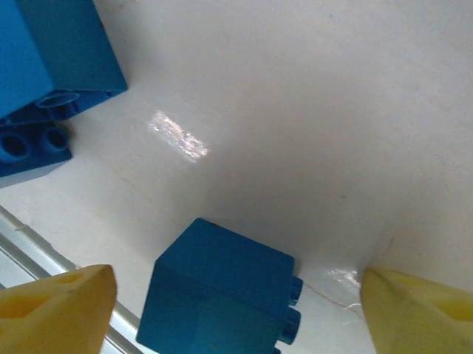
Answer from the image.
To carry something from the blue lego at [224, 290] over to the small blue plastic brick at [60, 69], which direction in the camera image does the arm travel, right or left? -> left
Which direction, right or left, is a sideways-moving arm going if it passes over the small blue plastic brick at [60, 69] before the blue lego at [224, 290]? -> right
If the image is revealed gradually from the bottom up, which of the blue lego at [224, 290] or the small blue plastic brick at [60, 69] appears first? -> the blue lego
